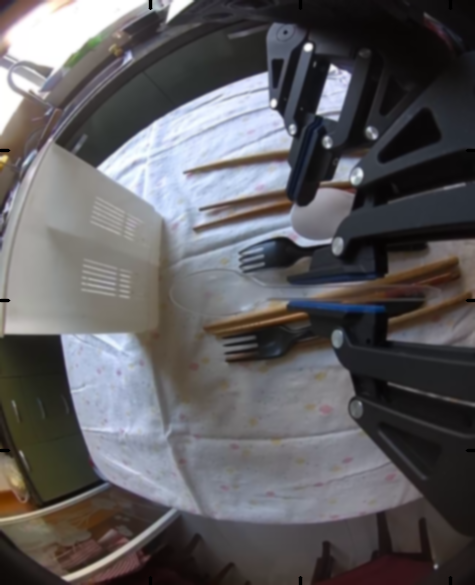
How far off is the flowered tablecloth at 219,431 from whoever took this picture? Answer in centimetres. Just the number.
18.2
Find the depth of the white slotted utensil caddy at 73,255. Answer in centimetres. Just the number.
12.5
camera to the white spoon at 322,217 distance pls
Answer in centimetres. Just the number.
14.1
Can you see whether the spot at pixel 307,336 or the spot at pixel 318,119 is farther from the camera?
spot at pixel 307,336
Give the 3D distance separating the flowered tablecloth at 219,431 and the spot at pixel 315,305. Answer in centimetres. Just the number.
16.0
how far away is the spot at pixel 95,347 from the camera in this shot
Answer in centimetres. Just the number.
25.8
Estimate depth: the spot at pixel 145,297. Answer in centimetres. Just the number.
20.1
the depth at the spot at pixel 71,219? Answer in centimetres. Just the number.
12.1
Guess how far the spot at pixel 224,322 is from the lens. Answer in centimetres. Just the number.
19.0
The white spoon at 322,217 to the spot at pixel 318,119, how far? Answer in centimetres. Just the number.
6.7
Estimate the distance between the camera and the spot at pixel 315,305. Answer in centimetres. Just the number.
9.5
